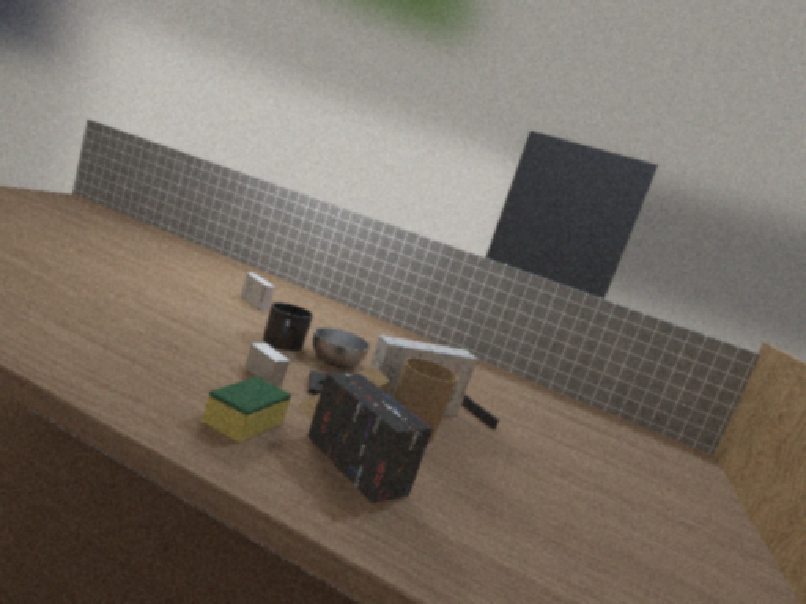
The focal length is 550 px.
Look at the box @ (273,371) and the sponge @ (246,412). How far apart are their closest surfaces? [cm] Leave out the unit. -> 7
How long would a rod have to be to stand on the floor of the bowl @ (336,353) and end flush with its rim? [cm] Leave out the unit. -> 4
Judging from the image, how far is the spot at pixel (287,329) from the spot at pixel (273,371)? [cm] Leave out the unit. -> 13
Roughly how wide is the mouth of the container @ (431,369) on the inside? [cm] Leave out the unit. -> 7
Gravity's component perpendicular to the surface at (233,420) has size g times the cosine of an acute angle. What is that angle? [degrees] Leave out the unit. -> 90
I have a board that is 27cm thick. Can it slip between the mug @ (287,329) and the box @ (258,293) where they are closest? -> No
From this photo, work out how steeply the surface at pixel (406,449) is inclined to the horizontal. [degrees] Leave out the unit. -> 90
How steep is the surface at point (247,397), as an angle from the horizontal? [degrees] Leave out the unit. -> 0
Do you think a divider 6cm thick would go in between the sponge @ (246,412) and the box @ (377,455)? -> No
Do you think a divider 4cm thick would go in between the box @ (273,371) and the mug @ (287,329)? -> Yes
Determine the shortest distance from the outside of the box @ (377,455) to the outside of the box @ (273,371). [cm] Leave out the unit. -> 13
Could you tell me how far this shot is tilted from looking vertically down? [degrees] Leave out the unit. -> 79
